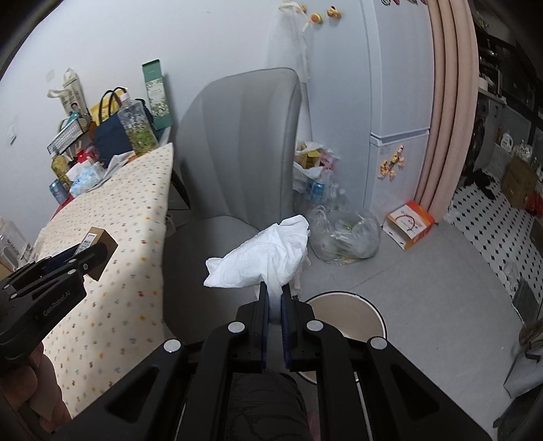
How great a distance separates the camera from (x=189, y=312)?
0.502 meters

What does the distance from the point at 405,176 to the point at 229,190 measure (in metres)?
0.887

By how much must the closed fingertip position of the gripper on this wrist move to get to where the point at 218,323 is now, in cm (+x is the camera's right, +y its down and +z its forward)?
(-13.2, 18.9, 34.3)

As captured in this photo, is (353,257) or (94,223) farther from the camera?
(353,257)

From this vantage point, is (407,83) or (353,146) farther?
(353,146)

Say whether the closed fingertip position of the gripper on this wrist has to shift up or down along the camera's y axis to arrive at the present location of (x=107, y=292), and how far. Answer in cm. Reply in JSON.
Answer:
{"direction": "down", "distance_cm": 4.4}

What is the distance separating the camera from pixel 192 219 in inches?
29.37

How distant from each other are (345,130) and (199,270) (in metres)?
0.853

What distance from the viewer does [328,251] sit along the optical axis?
0.978m

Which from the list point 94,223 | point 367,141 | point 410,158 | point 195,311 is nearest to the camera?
point 94,223

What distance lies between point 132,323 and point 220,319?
1.057 ft

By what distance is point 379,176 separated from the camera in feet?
2.701

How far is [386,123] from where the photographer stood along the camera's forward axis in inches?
25.30

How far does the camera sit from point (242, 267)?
0.126 m

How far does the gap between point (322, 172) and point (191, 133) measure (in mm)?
672

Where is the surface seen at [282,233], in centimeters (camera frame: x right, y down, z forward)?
(0.7, 0.1, 12.8)

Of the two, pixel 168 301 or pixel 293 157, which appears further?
pixel 168 301

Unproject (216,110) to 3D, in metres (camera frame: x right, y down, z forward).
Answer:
(-0.164, -0.361, 0.527)

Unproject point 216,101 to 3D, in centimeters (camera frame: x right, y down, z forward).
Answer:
(-16.2, -39.1, 51.6)

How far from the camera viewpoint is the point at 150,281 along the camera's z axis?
0.784 ft

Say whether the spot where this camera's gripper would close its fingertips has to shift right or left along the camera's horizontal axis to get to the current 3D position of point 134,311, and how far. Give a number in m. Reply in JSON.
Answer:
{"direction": "left", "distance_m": 0.160}

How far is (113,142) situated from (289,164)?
661 millimetres

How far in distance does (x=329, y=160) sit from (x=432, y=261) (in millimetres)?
809

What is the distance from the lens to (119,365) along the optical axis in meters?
0.139

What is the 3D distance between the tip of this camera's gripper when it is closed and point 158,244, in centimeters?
24.0

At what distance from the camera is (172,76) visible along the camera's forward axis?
0.706 metres

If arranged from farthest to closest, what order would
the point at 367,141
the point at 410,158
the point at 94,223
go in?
the point at 410,158, the point at 367,141, the point at 94,223
